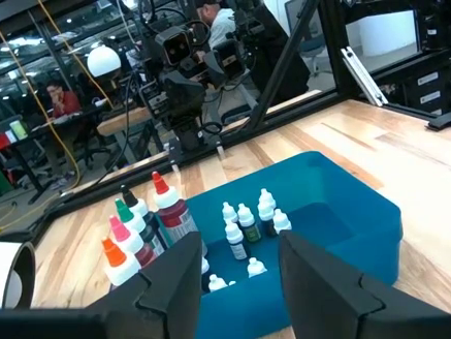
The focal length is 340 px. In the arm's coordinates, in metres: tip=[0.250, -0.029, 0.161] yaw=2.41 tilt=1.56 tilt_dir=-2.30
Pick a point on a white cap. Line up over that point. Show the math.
White cap: pixel (282, 222)
Spot straight below the gripper: below the picture
Error right in the picture: about 0.026 m
Error up in the picture: about 0.253 m
Picture right, in the arm's axes = (cos(yaw), sin(yaw)) = (cos(2.41), sin(2.41)) = (-0.744, 0.668)
Picture up, in the arm's axes = (-sin(yaw), cos(yaw)) = (-0.668, -0.744)
Move = error right * picture right + error up * picture up = 0.026 * (-0.744, 0.668) + 0.253 * (-0.668, -0.744) = (-0.188, -0.171) m
Target = tip + move = (0.250, -0.029) + (-0.188, -0.171) = (0.062, -0.200) m
Distance to move = sqrt((-0.188)^2 + (-0.171)^2) = 0.254 m
Lined up already (within 0.02 m)? 0.254 >= 0.02, so no
